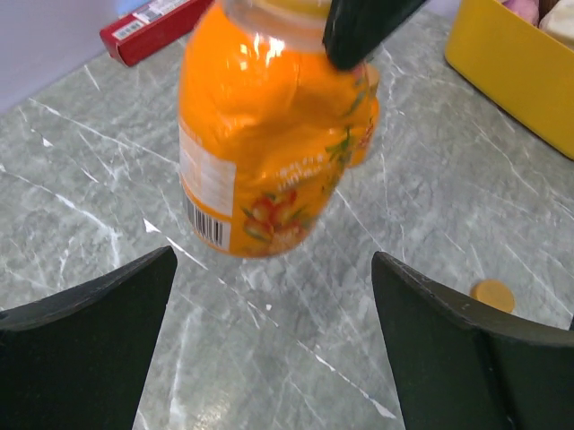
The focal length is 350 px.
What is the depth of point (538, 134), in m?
0.471
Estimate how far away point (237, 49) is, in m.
0.090
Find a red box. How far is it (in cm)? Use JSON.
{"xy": [146, 30], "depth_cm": 50.8}
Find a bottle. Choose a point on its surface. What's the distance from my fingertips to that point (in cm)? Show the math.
Where the fingertips would meet: pixel (271, 259), depth ≈ 14.9 cm
Bottle: pixel (273, 121), depth ≈ 9.7 cm
Forward = object depth − fingertip depth = 9.7 − 14.9 = -5.2 cm
Right of the fingertips ≈ 0.3 cm
Down from the fingertips ≈ -4.4 cm
Total distance = √(forward² + right² + down²) = √((-5.2)² + 0.3² + (-4.4)²) = 6.8 cm
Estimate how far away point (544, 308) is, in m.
0.362
